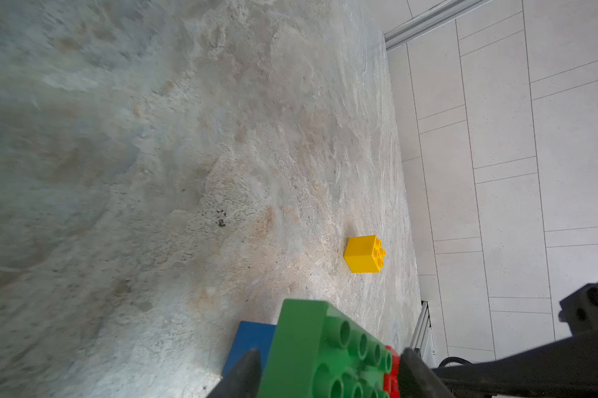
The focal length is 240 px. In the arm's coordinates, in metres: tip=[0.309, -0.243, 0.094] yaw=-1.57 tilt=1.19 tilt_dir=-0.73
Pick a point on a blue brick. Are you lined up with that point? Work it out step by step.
Blue brick: pixel (254, 337)
Spot straight below the gripper: (329, 356)
Gap right in the image ≈ 0.018 m (measured parallel to the ground, though from here the point appears left of the landing spot)
Gap up in the image ≈ 0.000 m
Image right, in the arm's axes = (cos(yaw), sin(yaw)) = (cos(-1.57), sin(-1.57)) = (0.001, -1.000)
Image up, in the arm's axes = (-sin(yaw), cos(yaw)) = (1.000, 0.001)
Move = gap right × image right + gap up × image up = 0.018 × (0.001, -1.000) + 0.000 × (1.000, 0.001) = (0.000, -0.018) m
New position = tip + move = (0.309, -0.243) + (0.000, -0.018) = (0.309, -0.261) m
Length of the move = √(0.000² + (-0.018)²) = 0.018 m
Lined up (within 0.02 m)? 0.018 < 0.02, so yes
